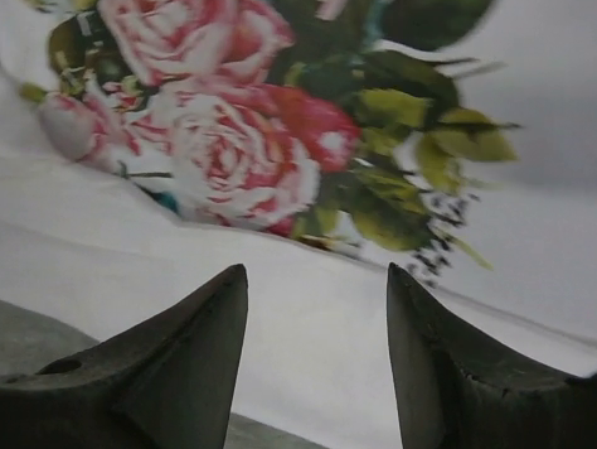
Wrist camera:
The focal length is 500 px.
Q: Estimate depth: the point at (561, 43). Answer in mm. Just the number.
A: 154
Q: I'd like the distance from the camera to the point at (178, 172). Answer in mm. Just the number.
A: 223
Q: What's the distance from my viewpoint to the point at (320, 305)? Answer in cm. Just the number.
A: 23.4
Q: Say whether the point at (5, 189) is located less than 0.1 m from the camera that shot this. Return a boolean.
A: false
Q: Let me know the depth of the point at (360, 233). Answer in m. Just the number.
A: 0.209
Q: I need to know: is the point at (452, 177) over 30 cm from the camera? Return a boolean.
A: false
